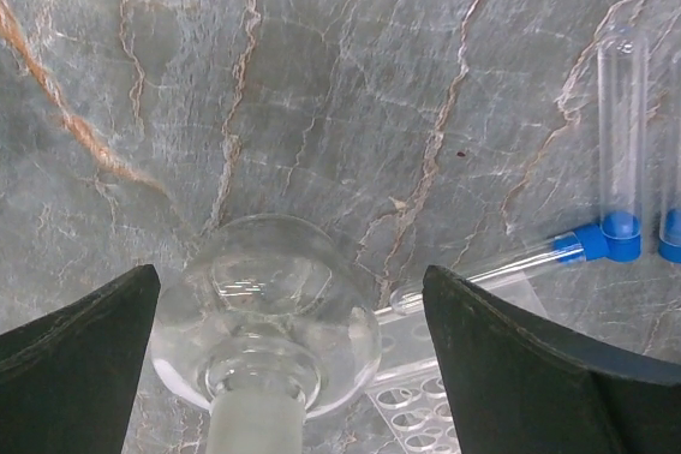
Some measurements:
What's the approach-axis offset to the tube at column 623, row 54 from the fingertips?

roughly 4.9 centimeters

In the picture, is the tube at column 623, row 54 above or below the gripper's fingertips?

above

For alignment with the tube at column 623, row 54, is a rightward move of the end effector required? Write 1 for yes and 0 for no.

1

